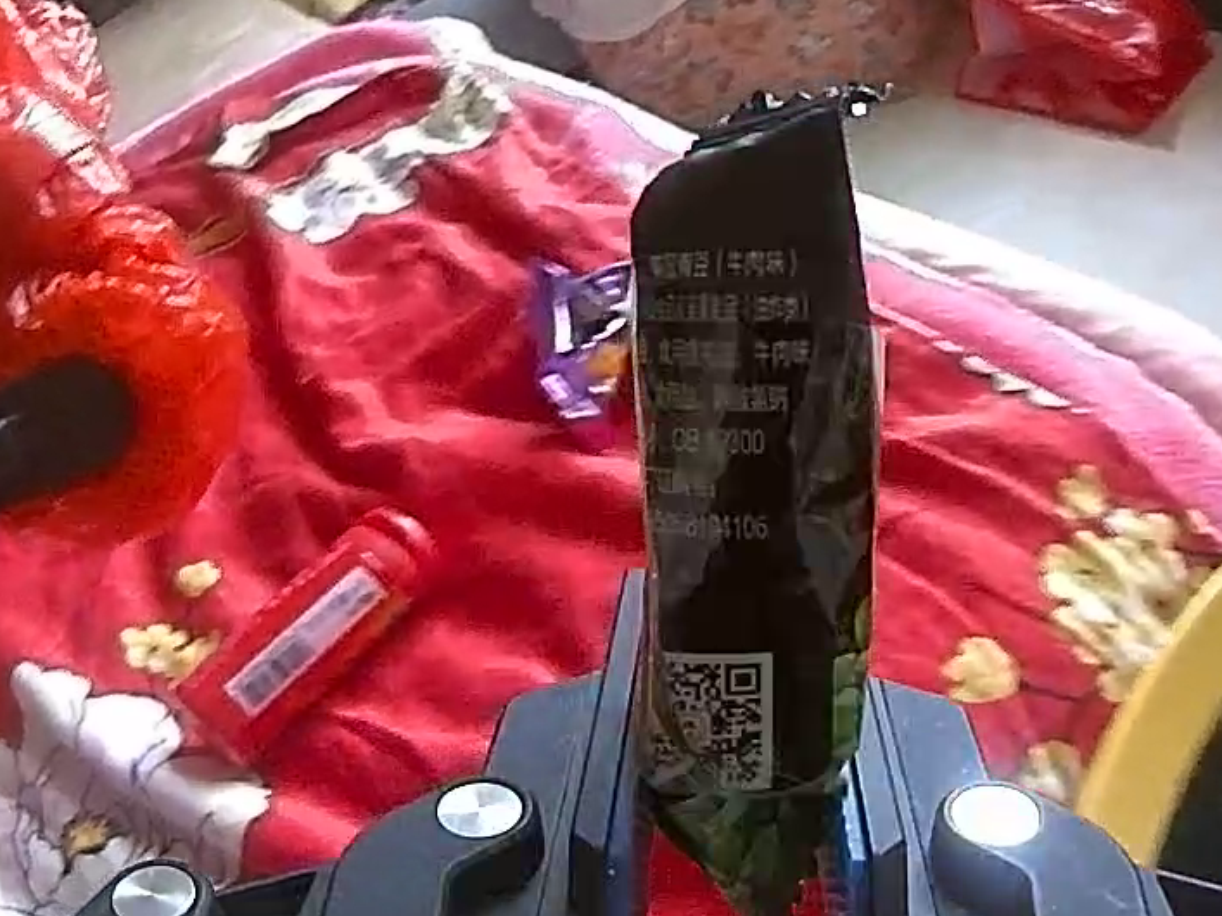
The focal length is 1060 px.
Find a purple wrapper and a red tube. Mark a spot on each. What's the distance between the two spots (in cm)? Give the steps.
Purple wrapper: at (579, 337), depth ≈ 35.6 cm
Red tube: at (320, 640), depth ≈ 28.7 cm
Offset across the image ≈ 11.3 cm
Depth offset = 35.6 - 28.7 = 6.9 cm
Distance = sqrt(offset across the image^2 + depth offset^2) = sqrt(11.3^2 + 6.9^2) = 13.2 cm
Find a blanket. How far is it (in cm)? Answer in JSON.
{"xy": [432, 458], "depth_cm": 34.9}
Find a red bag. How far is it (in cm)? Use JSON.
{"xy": [1089, 44], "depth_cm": 137.0}
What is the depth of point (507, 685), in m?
0.282
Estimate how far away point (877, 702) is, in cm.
9.7
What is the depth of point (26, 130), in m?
0.153
